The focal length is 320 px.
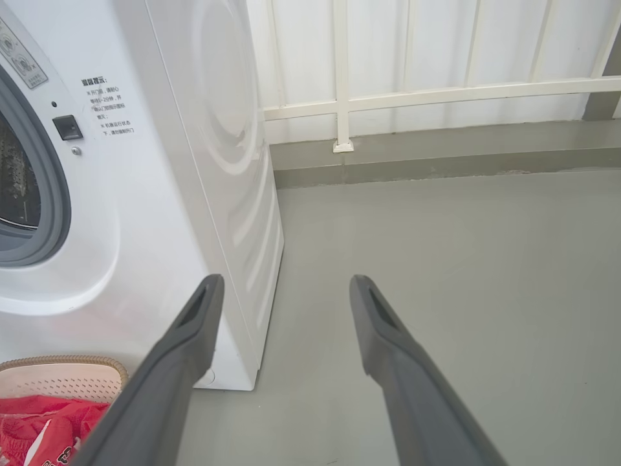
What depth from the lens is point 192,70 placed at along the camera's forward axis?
309 millimetres

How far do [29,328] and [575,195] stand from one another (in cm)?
122.1

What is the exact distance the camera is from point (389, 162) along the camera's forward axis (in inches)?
39.13

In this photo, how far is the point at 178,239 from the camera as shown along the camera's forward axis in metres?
0.309

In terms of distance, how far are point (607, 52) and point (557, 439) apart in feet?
3.266

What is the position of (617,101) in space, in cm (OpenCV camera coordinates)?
(96.6, -41.5, 104.6)

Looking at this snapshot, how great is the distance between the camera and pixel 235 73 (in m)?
0.447

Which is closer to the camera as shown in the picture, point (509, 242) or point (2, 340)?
point (2, 340)

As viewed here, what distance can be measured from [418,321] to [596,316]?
0.295 meters

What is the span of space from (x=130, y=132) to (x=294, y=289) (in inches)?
19.60

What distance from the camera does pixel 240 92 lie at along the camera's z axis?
477 millimetres

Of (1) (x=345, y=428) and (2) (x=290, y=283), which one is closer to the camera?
(1) (x=345, y=428)

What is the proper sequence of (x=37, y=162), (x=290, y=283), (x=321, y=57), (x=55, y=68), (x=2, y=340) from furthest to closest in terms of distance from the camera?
(x=321, y=57)
(x=290, y=283)
(x=2, y=340)
(x=37, y=162)
(x=55, y=68)

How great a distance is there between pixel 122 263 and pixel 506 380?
55.8 cm

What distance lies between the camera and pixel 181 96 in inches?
11.25

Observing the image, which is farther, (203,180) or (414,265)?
(414,265)

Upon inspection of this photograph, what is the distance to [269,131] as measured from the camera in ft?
3.506

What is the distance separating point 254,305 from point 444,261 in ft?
1.435

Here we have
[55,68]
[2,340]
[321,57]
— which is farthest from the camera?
[321,57]

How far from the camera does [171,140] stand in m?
0.268

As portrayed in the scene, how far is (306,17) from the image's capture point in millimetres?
877

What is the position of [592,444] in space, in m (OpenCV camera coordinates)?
(0.357, 0.268, 0.416)

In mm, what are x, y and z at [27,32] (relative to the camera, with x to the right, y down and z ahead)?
(-216, -155, 211)
